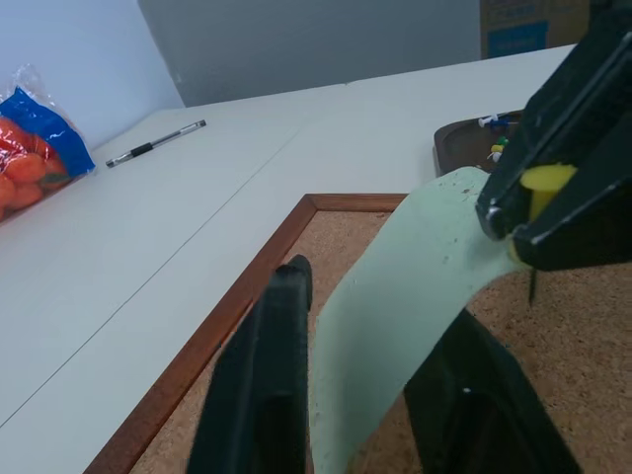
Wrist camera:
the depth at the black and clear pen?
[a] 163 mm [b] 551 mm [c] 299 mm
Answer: b
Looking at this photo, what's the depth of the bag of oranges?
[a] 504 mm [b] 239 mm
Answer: a
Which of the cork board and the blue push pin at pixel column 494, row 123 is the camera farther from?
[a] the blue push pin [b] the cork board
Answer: a
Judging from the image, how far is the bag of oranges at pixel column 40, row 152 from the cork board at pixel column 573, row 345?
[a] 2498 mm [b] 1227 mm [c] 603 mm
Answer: c
